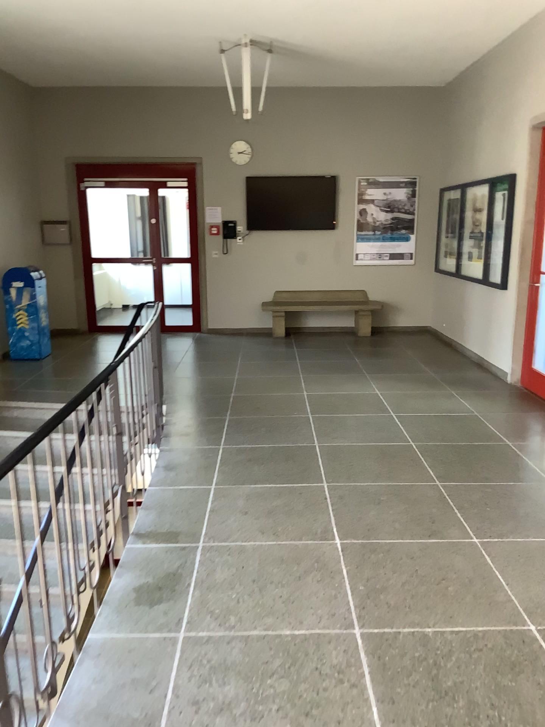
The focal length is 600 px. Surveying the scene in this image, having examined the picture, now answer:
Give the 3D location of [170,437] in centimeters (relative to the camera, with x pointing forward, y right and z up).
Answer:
(455, -76, -62)

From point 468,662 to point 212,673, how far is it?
92 cm

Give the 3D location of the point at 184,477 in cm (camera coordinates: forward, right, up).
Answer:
(384, -55, -77)

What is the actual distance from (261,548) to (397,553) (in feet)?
2.16

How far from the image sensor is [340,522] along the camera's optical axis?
10.5ft

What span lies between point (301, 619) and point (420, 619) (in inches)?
18.8

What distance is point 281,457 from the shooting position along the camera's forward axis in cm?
414

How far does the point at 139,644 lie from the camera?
2.29 m

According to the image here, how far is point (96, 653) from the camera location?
2.24m

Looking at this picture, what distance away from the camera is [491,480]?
3.68 meters

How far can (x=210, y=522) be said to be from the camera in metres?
3.25

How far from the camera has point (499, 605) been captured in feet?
8.16

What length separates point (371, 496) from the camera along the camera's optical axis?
3.49 metres

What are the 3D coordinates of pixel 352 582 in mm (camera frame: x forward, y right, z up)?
(2672, 357, -1003)

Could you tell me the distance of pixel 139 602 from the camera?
2.56 m
